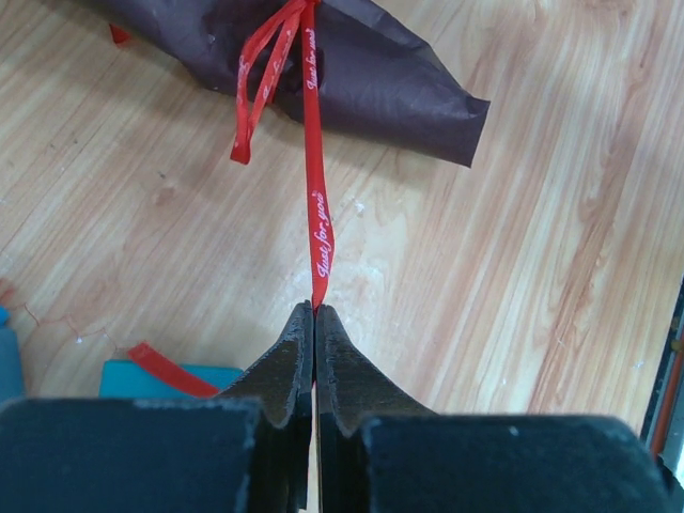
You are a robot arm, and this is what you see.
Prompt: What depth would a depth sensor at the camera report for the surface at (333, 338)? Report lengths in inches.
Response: The range from the camera to the surface at (333, 338) is 4.4 inches.

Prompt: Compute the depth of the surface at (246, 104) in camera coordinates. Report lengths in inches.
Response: Looking through the camera, the surface at (246, 104) is about 6.8 inches away.

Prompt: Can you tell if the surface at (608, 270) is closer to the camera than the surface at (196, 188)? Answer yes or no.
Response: no

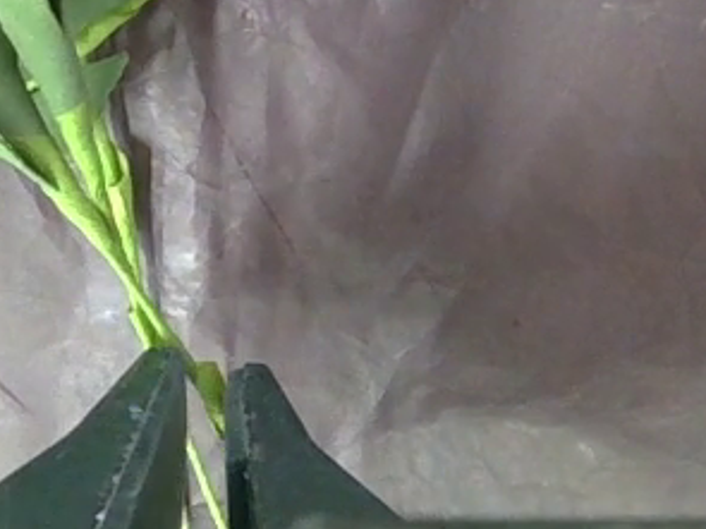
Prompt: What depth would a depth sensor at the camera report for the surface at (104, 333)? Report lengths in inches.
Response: The range from the camera to the surface at (104, 333) is 6.9 inches.

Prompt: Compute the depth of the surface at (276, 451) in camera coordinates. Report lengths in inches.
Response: Looking through the camera, the surface at (276, 451) is about 4.0 inches away.

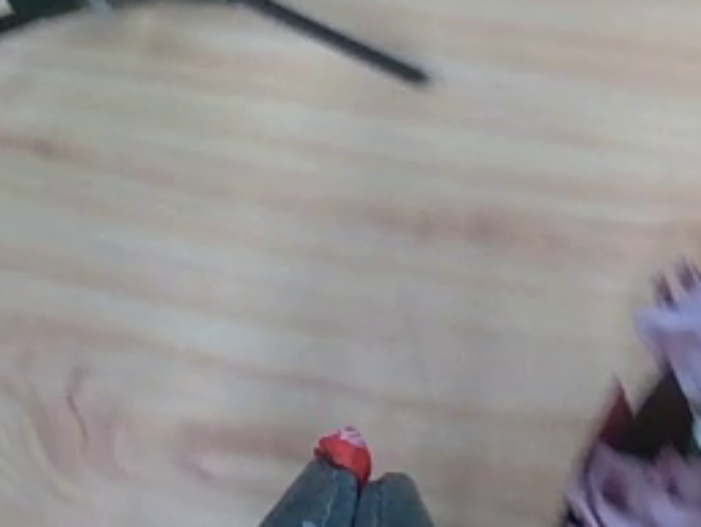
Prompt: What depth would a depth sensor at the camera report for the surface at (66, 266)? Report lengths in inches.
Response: The range from the camera to the surface at (66, 266) is 14.7 inches.

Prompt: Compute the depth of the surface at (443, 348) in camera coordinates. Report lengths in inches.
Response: Looking through the camera, the surface at (443, 348) is about 13.4 inches away.

